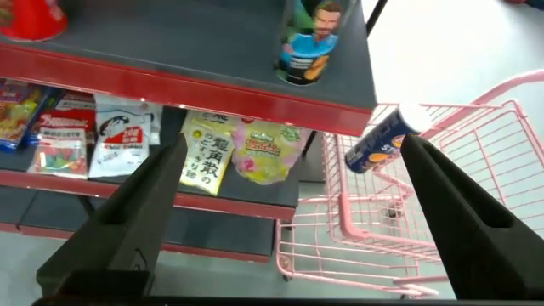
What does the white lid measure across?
0.047 m.
